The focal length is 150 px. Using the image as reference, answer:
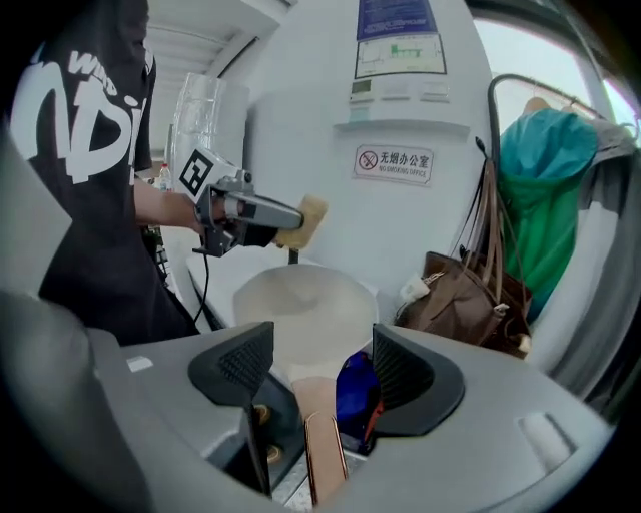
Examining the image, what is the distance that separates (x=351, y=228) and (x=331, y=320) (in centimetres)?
32.5

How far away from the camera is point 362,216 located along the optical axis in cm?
50.7

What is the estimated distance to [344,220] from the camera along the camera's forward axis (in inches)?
21.70

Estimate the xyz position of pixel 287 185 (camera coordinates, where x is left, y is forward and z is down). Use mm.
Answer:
(156, 669, -321)

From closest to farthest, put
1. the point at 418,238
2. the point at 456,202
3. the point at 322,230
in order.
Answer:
1. the point at 456,202
2. the point at 418,238
3. the point at 322,230

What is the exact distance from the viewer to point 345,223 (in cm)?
55.1

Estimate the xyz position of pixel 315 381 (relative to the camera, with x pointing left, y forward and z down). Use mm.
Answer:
(6, 153, 156)

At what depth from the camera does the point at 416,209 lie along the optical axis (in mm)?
398

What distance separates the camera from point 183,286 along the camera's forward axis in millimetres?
584

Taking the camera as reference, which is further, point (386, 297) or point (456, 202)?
point (386, 297)

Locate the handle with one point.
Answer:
(323,451)

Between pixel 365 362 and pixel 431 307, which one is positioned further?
pixel 365 362

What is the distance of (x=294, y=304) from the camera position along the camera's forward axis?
15.94 inches

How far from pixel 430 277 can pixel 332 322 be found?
0.942 ft

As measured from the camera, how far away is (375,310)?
0.969ft

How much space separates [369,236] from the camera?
1.672 feet

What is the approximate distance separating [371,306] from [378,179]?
383 mm

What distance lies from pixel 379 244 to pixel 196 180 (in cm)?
50.2
